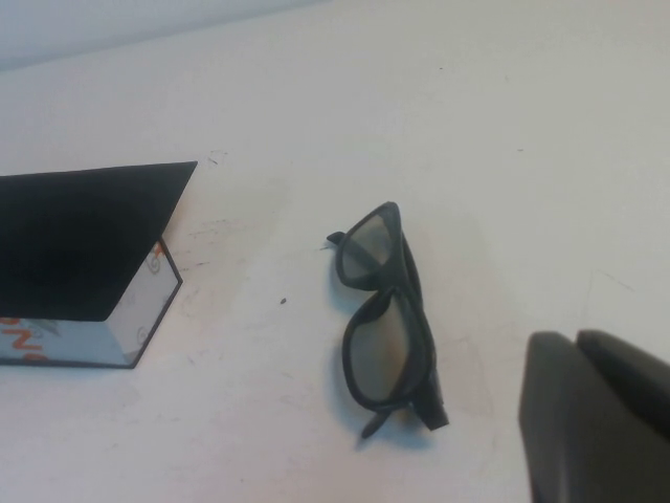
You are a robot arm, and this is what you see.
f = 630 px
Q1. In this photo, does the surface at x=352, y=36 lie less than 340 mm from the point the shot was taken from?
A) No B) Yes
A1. A)

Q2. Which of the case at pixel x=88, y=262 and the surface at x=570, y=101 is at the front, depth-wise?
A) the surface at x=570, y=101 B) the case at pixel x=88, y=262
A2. B)

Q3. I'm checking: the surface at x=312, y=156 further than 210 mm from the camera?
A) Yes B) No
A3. A)

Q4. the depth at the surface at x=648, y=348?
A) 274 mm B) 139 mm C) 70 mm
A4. A)

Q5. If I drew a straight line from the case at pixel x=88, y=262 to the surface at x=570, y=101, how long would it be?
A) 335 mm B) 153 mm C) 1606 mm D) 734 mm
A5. A)

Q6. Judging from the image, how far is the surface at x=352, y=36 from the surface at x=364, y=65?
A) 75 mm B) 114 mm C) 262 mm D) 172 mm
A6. A)

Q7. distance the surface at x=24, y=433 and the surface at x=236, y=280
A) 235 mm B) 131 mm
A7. B)

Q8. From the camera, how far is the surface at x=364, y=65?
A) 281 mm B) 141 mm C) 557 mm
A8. C)

